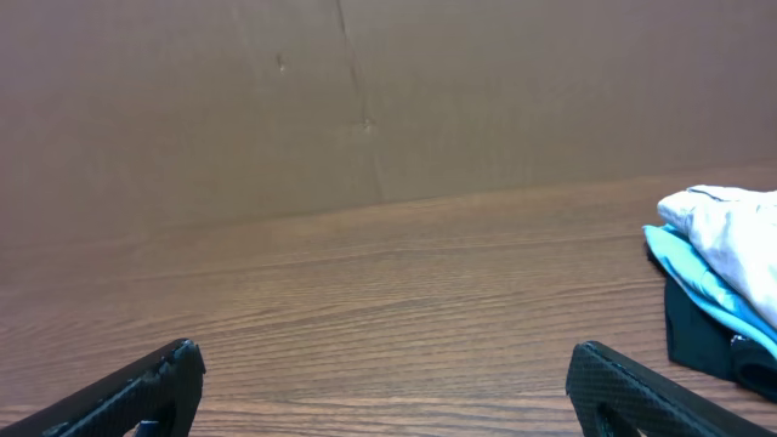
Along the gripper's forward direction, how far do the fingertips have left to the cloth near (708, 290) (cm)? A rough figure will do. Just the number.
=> 19
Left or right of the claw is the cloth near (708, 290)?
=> right
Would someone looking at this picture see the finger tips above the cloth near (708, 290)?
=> no
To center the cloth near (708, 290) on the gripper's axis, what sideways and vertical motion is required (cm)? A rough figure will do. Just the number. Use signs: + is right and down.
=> 26, 11
